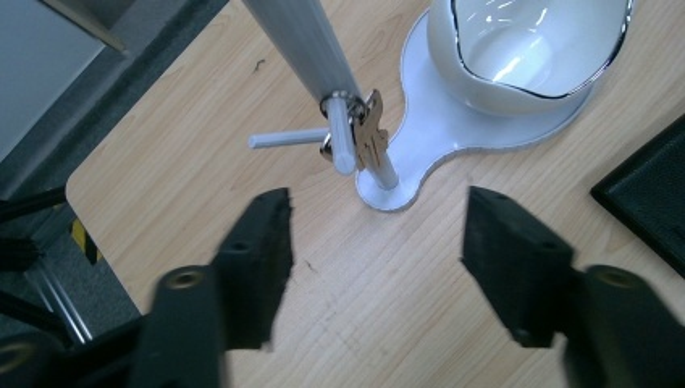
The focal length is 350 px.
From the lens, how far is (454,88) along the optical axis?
263 mm

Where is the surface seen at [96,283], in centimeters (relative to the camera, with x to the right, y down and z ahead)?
(-79.5, 28.8, 112.1)

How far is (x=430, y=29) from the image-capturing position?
25.7 cm

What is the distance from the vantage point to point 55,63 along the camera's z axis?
1.101 metres

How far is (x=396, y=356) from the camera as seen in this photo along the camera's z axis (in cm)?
29.6

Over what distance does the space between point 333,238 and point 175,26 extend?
4.042ft

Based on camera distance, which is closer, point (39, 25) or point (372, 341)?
point (372, 341)

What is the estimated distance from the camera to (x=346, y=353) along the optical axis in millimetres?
307

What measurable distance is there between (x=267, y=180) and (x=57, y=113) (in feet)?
4.154

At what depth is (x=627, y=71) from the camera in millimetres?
296

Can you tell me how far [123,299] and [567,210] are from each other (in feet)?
3.999

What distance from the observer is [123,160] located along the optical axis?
0.412 meters

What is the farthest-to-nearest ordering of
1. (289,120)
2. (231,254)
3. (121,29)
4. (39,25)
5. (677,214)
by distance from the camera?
1. (121,29)
2. (39,25)
3. (289,120)
4. (677,214)
5. (231,254)

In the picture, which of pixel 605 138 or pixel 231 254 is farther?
pixel 605 138

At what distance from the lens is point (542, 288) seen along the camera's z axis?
0.072 m

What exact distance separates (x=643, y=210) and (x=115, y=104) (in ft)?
4.725

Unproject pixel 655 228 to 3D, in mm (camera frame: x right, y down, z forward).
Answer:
(229, 25, 255)
